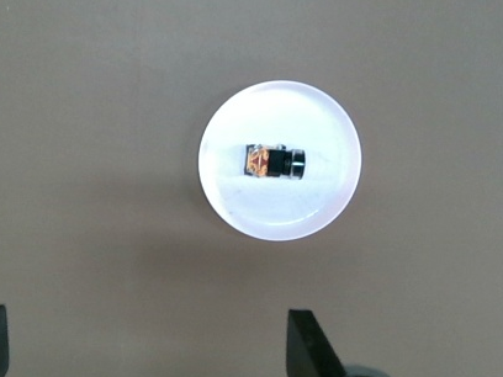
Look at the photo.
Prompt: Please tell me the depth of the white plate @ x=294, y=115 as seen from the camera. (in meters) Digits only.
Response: 0.552

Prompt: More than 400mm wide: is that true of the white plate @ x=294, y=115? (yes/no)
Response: no

